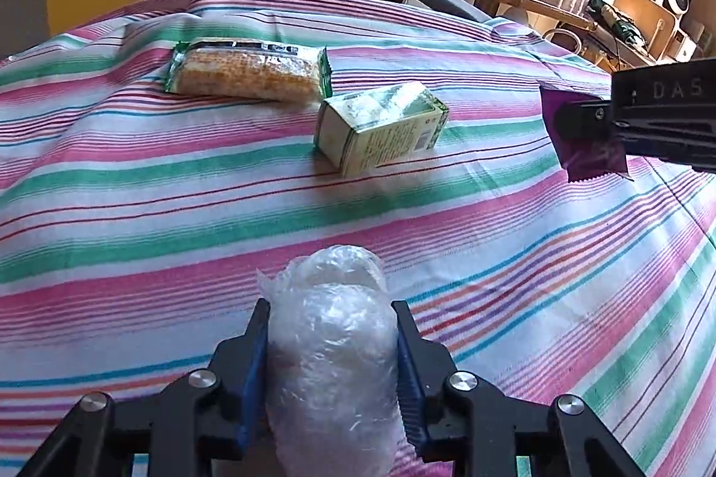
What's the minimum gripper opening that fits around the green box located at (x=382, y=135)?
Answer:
40mm
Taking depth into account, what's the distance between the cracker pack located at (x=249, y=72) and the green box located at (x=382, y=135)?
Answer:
95mm
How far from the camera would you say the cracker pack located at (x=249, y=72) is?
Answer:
211mm
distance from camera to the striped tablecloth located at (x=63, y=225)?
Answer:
136mm
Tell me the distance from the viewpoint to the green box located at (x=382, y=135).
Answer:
177mm
